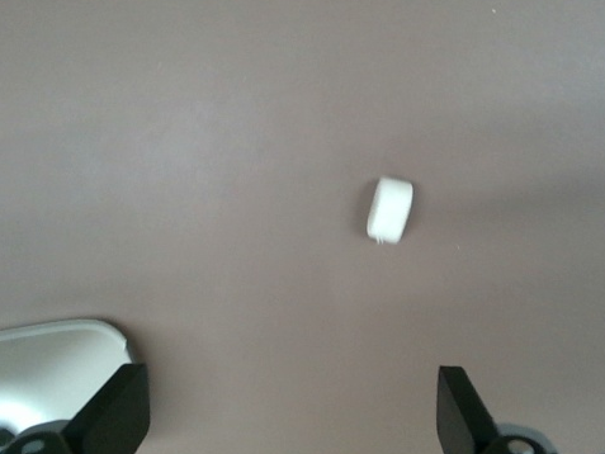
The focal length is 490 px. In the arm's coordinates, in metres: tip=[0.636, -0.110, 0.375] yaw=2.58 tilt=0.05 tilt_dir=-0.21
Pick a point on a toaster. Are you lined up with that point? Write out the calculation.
Toaster: at (28, 372)
Spot straight below the gripper: (331, 231)
Offset right in the image ≈ -0.272 m
Offset up in the image ≈ -0.110 m
Image right, in the arm's axes = (cos(yaw), sin(yaw)) = (cos(2.58), sin(2.58)) = (-0.846, 0.533)
Image up, in the arm's axes = (-sin(yaw), cos(yaw)) = (-0.533, -0.846)
Move = offset right × image right + offset up × image up = -0.272 × (-0.846, 0.533) + (-0.110) × (-0.533, -0.846) = (0.289, -0.052) m
Goal = tip + move = (0.636, -0.110) + (0.289, -0.052) = (0.925, -0.162) m
Length of the move = √(0.289² + (-0.052)²) = 0.294 m
Lined up (within 0.02 m)? 0.294 ≥ 0.02, so no
